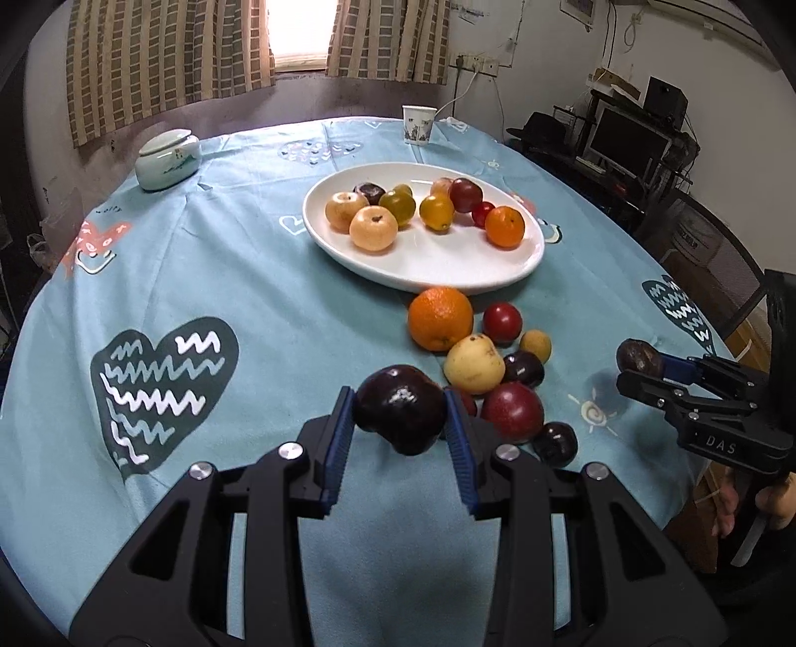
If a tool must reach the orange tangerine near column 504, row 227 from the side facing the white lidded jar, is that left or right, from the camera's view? left
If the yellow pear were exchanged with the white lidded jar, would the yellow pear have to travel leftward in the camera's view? yes
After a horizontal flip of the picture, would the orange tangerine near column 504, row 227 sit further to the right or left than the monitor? right
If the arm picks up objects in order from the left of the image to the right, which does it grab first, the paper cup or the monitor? the paper cup
